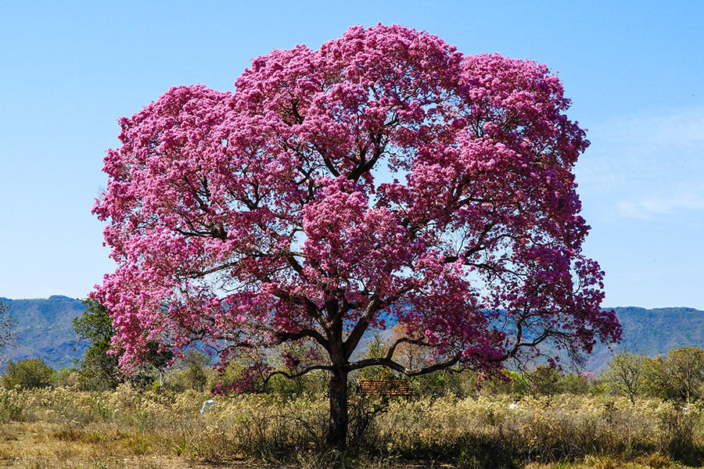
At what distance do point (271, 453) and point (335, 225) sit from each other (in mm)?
6675

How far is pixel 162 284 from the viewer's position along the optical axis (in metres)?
18.0

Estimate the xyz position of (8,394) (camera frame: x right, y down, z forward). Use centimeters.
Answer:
(-1497, 697, 2892)

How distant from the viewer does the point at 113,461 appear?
1662 centimetres

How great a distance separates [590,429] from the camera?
69.4ft

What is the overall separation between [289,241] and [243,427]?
7.22 metres

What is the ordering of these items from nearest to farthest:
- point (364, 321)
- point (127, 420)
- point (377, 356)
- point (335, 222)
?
1. point (335, 222)
2. point (364, 321)
3. point (127, 420)
4. point (377, 356)

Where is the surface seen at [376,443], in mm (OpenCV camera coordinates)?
(718, 6094, 19344)

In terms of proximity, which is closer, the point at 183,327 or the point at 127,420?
the point at 183,327

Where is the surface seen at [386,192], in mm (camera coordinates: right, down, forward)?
(953, -1172, 18594)

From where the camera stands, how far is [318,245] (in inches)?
662

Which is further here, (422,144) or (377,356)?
(377,356)

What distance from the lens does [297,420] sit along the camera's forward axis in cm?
2184

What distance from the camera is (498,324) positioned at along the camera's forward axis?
1984cm

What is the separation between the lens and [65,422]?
2302cm

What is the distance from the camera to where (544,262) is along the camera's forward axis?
18344mm

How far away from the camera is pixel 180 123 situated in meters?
21.1

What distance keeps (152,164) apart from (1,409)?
13947 mm

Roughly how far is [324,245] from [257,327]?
3.37 metres

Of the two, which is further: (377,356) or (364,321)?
(377,356)

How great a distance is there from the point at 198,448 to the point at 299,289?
18.4ft

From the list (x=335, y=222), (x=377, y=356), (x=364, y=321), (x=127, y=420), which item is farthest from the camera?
(x=377, y=356)

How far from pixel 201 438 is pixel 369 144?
393 inches
